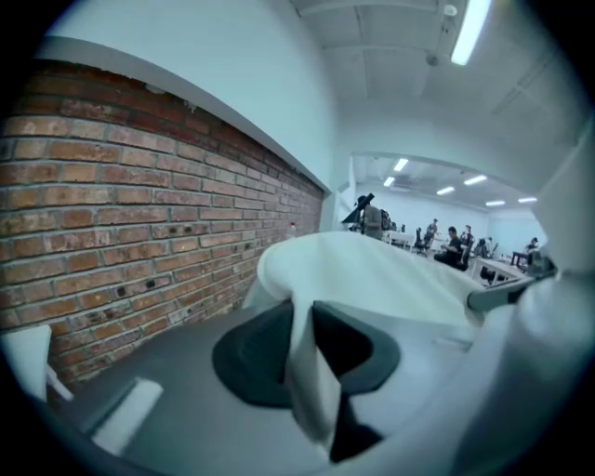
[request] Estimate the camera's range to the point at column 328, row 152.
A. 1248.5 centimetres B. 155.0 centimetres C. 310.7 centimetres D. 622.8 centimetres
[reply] B
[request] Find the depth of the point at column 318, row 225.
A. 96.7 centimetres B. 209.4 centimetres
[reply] B
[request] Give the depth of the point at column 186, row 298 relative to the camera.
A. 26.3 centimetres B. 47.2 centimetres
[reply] B
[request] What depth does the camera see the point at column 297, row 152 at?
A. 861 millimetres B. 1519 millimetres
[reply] A
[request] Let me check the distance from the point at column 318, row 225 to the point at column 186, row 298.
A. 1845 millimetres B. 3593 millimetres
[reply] A
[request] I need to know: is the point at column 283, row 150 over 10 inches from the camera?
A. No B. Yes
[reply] B
